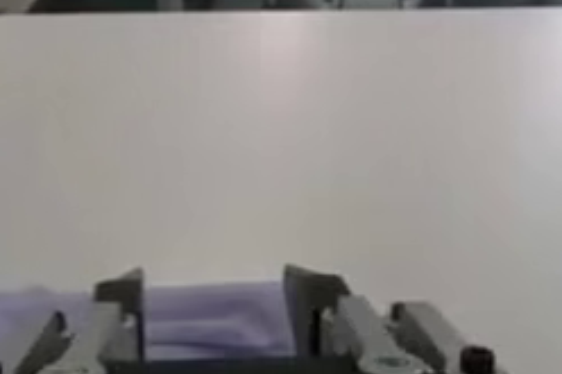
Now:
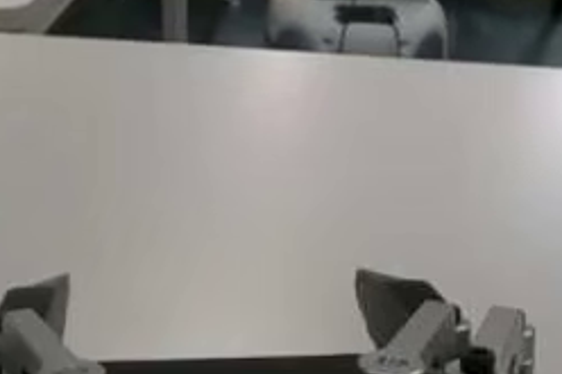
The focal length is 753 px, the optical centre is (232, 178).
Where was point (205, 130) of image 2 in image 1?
[188, 102]
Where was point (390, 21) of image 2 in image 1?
out of view
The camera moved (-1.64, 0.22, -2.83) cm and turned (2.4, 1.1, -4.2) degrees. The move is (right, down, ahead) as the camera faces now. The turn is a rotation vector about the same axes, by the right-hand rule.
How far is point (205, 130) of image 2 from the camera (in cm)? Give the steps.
Same point in image 1: (188, 102)
Lens distortion: small
With the camera's turn undone = (188, 102) rotated by (-2.4, -1.1, 4.2) degrees = (178, 130)
Disparity in x = 178 - 205 = -27 px
Pixels from centre = 178 - 232 = -54 px
Depth = (focal length · move right - pixels from centre · move ahead) / disparity = (753 · (-1.64) - (-54) · (-2.83)) / (-27) = (-1234.92 - 152.82) / (-27) = -1387.74 / (-27) = 51.4 cm
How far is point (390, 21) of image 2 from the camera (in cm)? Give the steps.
Same point in image 1: out of view, so can't triangulate
Depth by eye ≈ 222.4 cm
